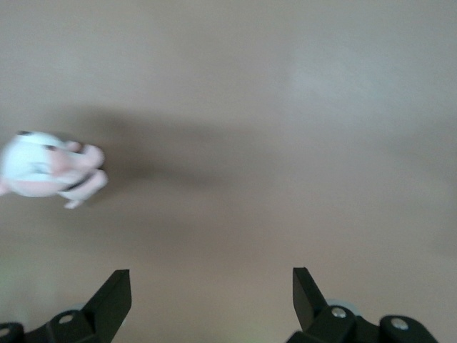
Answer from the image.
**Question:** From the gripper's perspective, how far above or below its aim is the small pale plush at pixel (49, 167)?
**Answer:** 34 millimeters up

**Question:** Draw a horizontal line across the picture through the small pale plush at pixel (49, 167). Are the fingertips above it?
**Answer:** no

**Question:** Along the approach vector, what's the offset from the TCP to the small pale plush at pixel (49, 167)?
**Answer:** 303 millimeters

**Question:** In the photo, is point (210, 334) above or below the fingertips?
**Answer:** below

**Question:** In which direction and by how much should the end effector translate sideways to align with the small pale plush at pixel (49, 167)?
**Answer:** 289 millimeters left

